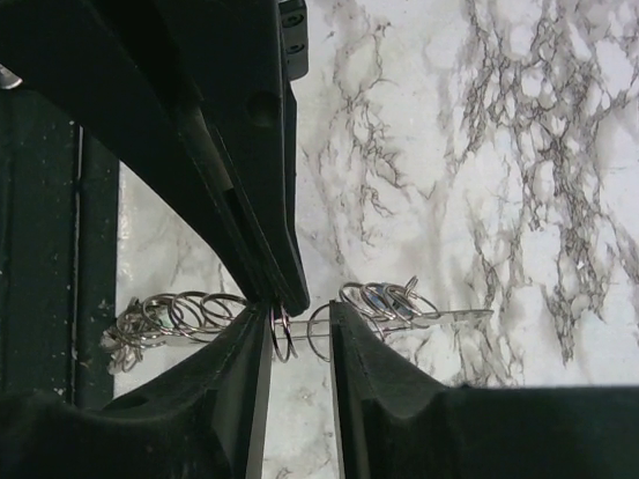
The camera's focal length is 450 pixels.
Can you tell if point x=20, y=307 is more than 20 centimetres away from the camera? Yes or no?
yes
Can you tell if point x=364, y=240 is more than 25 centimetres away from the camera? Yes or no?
yes
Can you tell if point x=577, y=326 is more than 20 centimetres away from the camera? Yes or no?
yes
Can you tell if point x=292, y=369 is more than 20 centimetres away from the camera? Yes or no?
yes
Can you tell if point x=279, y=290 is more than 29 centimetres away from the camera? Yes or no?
no
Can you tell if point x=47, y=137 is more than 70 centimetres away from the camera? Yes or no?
no
